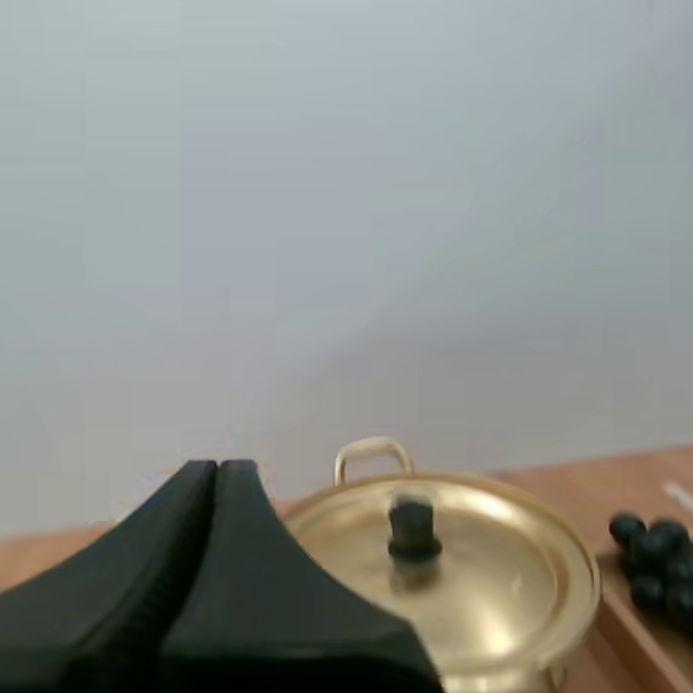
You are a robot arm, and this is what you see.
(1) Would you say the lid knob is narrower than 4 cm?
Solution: yes
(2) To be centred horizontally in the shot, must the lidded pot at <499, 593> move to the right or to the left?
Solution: left
